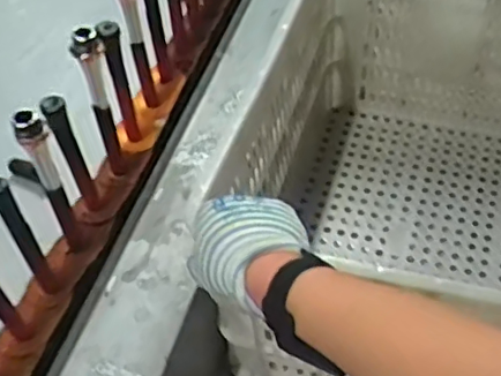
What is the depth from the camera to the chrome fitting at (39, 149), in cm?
55.1
